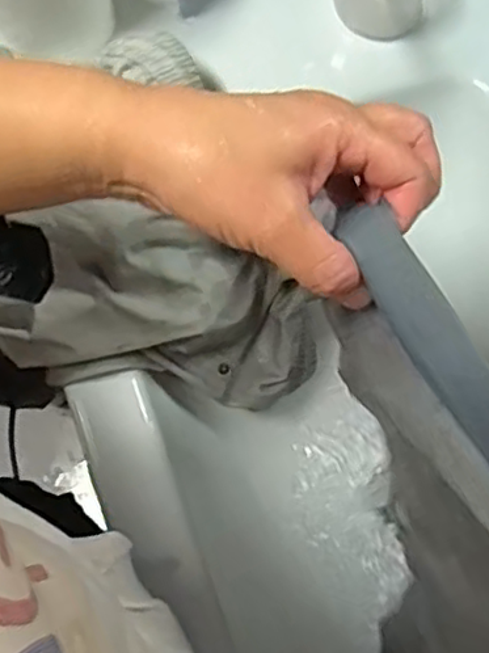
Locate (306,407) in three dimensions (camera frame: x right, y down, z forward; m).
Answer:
(0.053, 0.068, 0.645)

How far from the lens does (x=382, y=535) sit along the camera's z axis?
2.057 feet

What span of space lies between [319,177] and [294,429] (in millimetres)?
386

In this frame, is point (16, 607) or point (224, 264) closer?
point (16, 607)

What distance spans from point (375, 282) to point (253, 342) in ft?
0.958

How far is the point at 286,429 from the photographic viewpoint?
0.637 m

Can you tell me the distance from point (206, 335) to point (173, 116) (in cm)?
25.4

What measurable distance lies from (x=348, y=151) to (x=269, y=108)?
34 mm

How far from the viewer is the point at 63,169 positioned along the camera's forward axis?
0.282 meters

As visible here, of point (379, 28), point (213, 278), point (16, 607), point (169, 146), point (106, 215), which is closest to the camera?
point (16, 607)

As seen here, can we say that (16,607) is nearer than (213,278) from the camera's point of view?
Yes

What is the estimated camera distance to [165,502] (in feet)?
1.693

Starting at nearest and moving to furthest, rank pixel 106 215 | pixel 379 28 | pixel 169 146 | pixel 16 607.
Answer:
1. pixel 16 607
2. pixel 169 146
3. pixel 106 215
4. pixel 379 28

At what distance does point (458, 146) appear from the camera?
24.17 inches

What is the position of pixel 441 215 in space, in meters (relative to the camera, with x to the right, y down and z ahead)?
(0.174, -0.098, 0.652)

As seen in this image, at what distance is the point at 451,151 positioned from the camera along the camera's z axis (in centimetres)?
61.9

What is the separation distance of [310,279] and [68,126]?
104mm

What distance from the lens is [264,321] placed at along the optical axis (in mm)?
573

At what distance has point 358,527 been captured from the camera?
625 millimetres

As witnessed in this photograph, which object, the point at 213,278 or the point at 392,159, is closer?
the point at 392,159

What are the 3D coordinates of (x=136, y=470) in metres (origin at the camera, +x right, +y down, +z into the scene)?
(-0.072, 0.097, 0.523)

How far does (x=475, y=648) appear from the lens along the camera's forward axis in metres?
0.385

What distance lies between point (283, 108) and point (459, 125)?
1.222 feet
